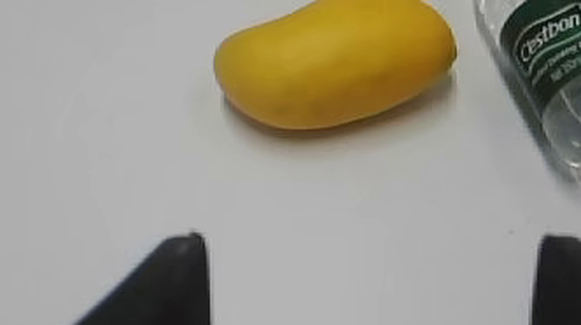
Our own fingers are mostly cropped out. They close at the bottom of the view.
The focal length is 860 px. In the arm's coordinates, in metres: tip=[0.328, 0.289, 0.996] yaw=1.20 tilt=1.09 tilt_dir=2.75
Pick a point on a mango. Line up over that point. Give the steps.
Mango: at (335, 56)
Going straight down, the gripper lands: below the image
Offset right in the image ≈ -0.002 m
Offset up in the image ≈ 0.217 m
Image right, in the arm's axes = (cos(yaw), sin(yaw)) = (cos(1.20), sin(1.20)) = (0.362, 0.932)
Image up, in the arm's axes = (-sin(yaw), cos(yaw)) = (-0.932, 0.362)
Move = offset right * image right + offset up * image up = -0.002 * (0.362, 0.932) + 0.217 * (-0.932, 0.362) = (-0.203, 0.077) m
Goal = tip + move = (0.328, 0.289) + (-0.203, 0.077) = (0.125, 0.366) m
Length of the move = sqrt((-0.203)^2 + 0.077^2) = 0.217 m
Lined up before the move (within 0.02 m)? 0.217 >= 0.02, so no
